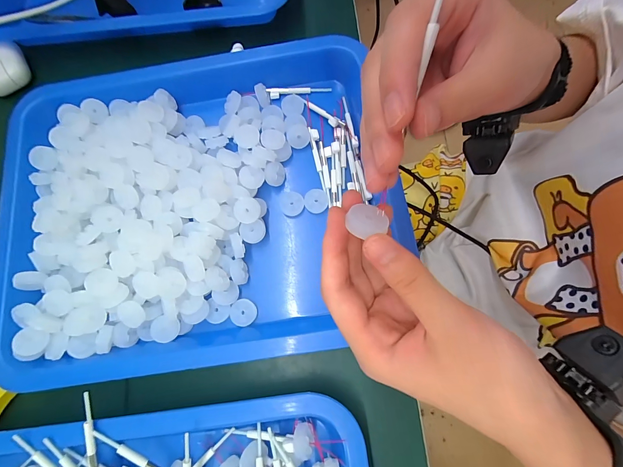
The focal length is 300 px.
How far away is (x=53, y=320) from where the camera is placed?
22.8cm

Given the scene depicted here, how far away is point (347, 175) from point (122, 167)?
0.190m

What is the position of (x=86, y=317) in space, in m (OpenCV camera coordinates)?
(-0.169, 0.063, 0.225)

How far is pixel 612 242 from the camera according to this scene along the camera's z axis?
237mm

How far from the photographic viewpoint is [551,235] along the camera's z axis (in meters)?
0.314

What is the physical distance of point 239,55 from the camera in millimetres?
269

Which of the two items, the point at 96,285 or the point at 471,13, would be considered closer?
the point at 471,13

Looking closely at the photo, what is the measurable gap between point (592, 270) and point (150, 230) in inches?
14.52

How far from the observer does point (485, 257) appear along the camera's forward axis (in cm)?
37.0

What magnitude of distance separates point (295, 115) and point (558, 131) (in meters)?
0.262

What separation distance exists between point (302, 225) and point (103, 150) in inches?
7.02

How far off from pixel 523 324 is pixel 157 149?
1.374ft

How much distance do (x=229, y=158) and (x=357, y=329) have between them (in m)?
0.183

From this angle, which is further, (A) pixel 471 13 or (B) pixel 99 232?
(B) pixel 99 232

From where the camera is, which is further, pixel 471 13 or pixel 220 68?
pixel 220 68

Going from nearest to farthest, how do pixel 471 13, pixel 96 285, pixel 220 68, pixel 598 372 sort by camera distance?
1. pixel 471 13
2. pixel 598 372
3. pixel 96 285
4. pixel 220 68

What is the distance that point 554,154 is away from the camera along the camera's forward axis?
1.029ft

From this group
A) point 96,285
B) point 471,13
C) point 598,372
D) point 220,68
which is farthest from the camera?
point 220,68

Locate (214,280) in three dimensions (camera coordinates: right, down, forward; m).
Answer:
(-0.075, 0.036, 0.232)

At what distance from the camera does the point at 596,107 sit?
10.28 inches

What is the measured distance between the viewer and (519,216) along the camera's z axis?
34.9 centimetres

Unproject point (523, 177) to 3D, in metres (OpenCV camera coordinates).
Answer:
(0.240, -0.063, 0.345)

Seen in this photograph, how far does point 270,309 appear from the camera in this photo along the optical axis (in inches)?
9.76
